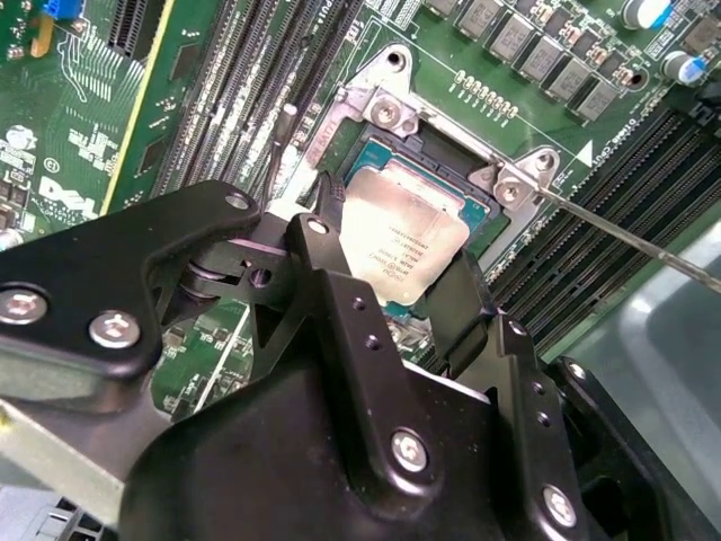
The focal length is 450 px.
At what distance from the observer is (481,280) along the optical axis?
0.14 meters

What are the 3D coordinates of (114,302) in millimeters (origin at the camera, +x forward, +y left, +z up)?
(67, 37, -5)

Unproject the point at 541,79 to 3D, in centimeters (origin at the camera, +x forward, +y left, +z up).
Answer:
(12.5, -5.1, 5.3)

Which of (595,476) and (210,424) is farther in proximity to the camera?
(595,476)

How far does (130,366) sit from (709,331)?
0.16 m

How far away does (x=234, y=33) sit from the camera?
0.12 meters

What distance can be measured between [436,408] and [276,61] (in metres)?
0.10

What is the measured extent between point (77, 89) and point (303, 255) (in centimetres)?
9.8

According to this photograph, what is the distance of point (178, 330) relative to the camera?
189 millimetres

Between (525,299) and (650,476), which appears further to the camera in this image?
(525,299)

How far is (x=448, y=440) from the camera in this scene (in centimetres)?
7.9

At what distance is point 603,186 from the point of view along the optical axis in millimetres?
141

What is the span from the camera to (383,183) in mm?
142

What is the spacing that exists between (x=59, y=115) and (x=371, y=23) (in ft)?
0.34

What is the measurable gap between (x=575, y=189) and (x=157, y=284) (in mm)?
129

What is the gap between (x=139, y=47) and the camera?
0.404ft

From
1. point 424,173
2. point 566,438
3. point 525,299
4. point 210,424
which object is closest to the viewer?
point 210,424

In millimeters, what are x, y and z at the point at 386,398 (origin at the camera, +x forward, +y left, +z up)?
(70, -4, -21)

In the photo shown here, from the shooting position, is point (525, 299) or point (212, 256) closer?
point (212, 256)

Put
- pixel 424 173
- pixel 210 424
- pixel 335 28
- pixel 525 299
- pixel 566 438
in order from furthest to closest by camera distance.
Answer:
1. pixel 525 299
2. pixel 424 173
3. pixel 335 28
4. pixel 566 438
5. pixel 210 424

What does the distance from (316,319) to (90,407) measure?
1.57 inches

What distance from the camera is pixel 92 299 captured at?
0.216ft

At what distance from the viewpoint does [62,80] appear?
0.14m
